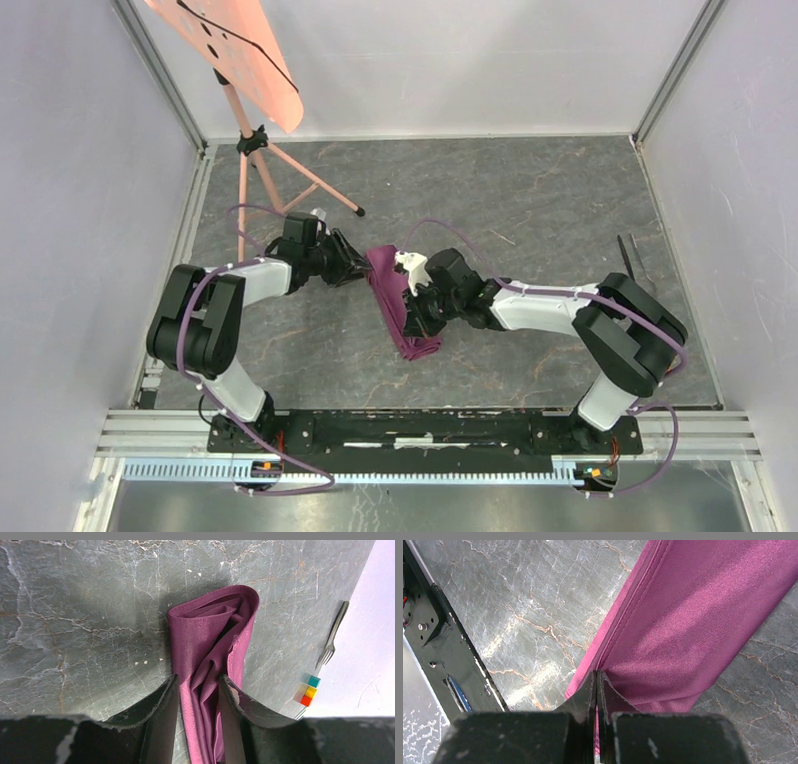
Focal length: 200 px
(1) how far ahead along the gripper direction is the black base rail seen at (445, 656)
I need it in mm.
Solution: ~87 mm
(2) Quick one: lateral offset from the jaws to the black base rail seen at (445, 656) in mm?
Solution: 210 mm to the left
